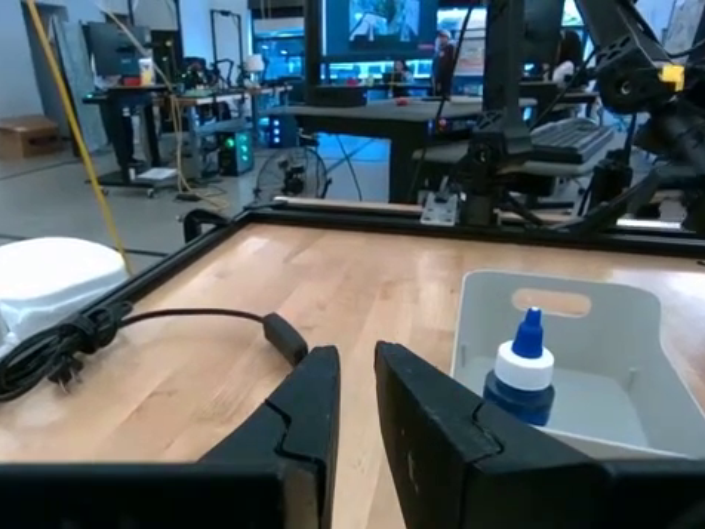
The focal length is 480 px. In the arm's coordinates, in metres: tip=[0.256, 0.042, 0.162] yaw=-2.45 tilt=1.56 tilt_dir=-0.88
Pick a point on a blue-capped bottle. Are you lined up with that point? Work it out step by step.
Blue-capped bottle: at (520, 377)
Spot straight below the gripper: below the picture
Offset right in the picture ≈ 0.100 m
Offset up in the picture ≈ 0.119 m
Picture right, in the arm's axes = (cos(yaw), sin(yaw)) = (cos(-2.45), sin(-2.45)) = (-0.770, -0.638)
Picture up, in the arm's axes = (-sin(yaw), cos(yaw)) = (0.638, -0.770)
Move = offset right × picture right + offset up × picture up = 0.100 × (-0.770, -0.638) + 0.119 × (0.638, -0.770) = (-0.001, -0.155) m
New position = tip + move = (0.256, 0.042) + (-0.001, -0.155) = (0.255, -0.113) m
Length of the move = √((-0.001)² + (-0.155)²) = 0.155 m
Lined up (within 0.02 m)? 0.155 ≥ 0.02, so no
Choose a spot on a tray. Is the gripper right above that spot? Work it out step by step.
Tray: at (602, 320)
Spot straight below the gripper: below the picture
Offset right in the picture ≈ 0.221 m
Offset up in the picture ≈ 0.245 m
Picture right, in the arm's axes = (cos(yaw), sin(yaw)) = (cos(-2.45), sin(-2.45)) = (-0.770, -0.638)
Picture up, in the arm's axes = (-sin(yaw), cos(yaw)) = (0.638, -0.770)
Move = offset right × picture right + offset up × picture up = 0.221 × (-0.770, -0.638) + 0.245 × (0.638, -0.770) = (-0.014, -0.330) m
New position = tip + move = (0.256, 0.042) + (-0.014, -0.330) = (0.242, -0.288) m
Length of the move = √((-0.014)² + (-0.330)²) = 0.330 m
Lined up (within 0.02 m)? 0.330 ≥ 0.02, so no
